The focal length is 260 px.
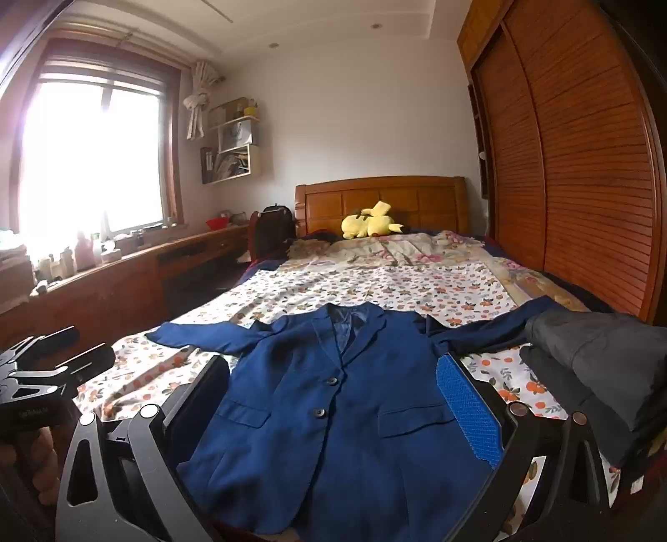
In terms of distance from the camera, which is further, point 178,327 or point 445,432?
point 178,327

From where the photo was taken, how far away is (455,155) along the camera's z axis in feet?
6.022

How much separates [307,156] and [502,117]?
5.447 feet

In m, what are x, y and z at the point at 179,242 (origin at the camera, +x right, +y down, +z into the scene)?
(-1.008, -0.271, 1.431)

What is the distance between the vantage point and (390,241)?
68.53 inches

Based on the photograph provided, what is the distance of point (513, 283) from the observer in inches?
29.40

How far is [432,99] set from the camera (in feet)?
5.591

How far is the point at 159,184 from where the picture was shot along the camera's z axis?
5.657 ft

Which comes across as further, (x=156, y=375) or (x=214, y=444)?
(x=156, y=375)

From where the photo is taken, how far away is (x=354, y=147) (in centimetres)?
201.1

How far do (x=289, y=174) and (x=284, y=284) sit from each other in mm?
1498

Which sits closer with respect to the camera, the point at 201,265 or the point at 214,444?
the point at 214,444

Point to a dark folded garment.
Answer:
(600, 359)

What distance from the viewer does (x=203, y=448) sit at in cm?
29.3

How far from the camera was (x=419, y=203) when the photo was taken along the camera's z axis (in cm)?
194.5

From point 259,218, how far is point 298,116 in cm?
126.2

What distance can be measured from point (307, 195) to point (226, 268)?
0.939 metres

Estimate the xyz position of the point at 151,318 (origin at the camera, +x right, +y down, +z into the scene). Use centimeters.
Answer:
(-104.2, 19.7, 118.6)
